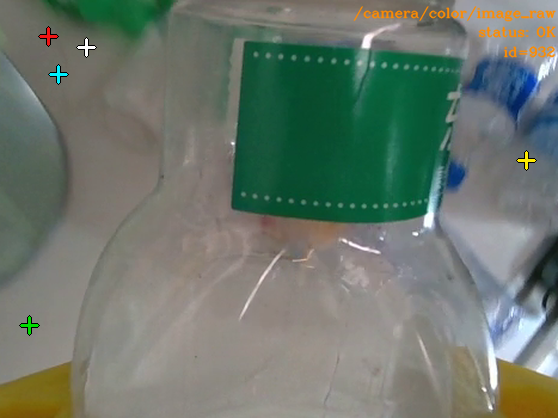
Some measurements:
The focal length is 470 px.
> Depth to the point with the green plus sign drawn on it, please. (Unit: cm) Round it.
roughly 37cm
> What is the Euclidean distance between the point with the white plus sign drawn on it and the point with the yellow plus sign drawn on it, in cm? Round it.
roughly 42cm
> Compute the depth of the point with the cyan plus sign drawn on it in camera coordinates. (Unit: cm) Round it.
roughly 42cm
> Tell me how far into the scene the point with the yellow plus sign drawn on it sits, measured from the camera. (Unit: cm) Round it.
roughly 43cm
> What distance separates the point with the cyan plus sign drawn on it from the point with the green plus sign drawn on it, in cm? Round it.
roughly 22cm
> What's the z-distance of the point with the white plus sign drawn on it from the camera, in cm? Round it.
roughly 43cm
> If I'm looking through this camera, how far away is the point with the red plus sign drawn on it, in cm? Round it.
roughly 43cm
